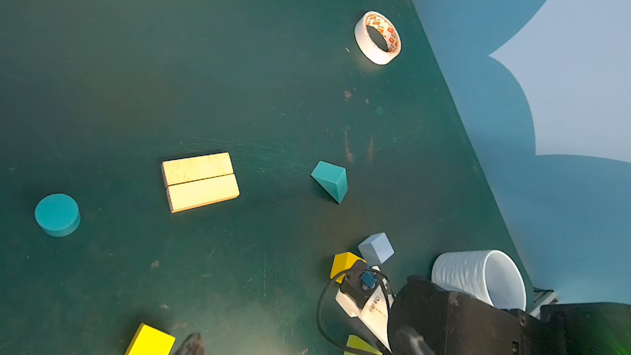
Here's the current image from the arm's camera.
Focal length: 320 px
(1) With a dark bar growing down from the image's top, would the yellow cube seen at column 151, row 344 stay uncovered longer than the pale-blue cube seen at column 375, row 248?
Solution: yes
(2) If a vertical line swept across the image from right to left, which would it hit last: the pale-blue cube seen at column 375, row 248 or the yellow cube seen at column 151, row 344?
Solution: the yellow cube
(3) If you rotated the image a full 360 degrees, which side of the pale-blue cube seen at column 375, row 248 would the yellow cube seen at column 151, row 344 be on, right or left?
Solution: left
